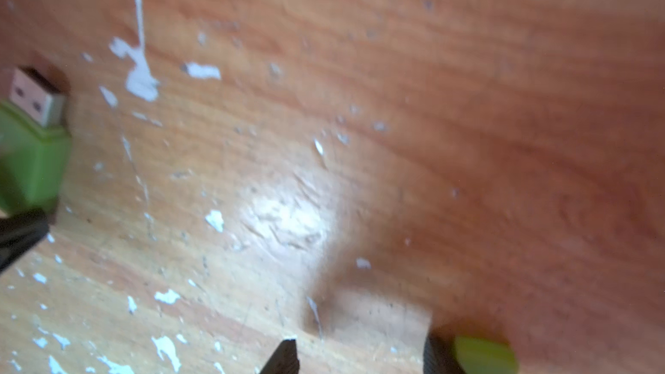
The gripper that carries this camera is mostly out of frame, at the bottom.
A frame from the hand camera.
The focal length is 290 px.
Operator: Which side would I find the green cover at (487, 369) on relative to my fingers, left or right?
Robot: right
